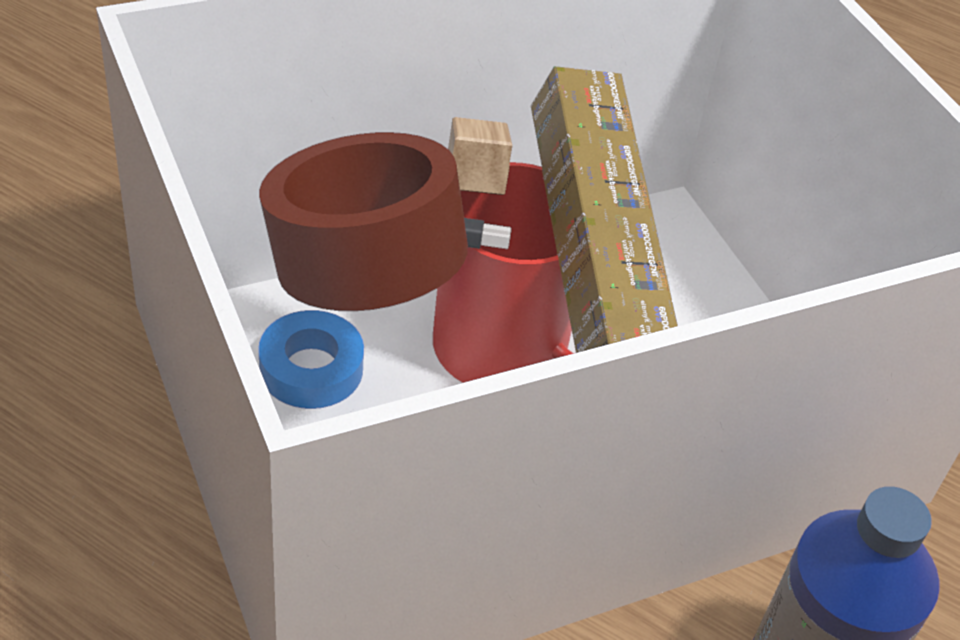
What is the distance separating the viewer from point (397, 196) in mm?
732

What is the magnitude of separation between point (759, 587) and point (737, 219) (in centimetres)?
27.3

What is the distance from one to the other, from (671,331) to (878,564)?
150 mm

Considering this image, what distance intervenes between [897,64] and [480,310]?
0.868ft

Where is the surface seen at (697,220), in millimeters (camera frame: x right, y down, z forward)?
(152, -70, 952)

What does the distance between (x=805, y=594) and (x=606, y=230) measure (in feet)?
0.698

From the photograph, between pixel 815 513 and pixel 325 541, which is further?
pixel 815 513

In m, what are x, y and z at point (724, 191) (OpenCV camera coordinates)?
(0.167, -0.088, 0.925)

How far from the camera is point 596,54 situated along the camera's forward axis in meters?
0.847

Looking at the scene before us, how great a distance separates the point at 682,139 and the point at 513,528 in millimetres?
400

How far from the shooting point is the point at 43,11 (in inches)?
41.41

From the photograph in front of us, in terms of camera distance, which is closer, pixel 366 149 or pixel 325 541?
pixel 325 541

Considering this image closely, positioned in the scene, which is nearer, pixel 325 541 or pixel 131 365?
pixel 325 541

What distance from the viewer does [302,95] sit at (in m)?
0.777

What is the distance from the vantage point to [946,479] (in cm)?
81.8

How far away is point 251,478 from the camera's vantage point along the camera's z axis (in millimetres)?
572

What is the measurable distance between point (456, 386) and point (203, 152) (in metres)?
0.304

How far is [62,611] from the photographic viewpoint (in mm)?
704

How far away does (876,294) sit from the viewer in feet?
1.995

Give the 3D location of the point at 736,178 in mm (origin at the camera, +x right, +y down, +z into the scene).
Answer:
(171, -95, 907)

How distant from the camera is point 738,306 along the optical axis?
897 mm

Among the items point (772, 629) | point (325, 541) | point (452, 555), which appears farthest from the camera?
point (772, 629)

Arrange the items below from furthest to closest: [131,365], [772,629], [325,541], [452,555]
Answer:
1. [131,365]
2. [772,629]
3. [452,555]
4. [325,541]
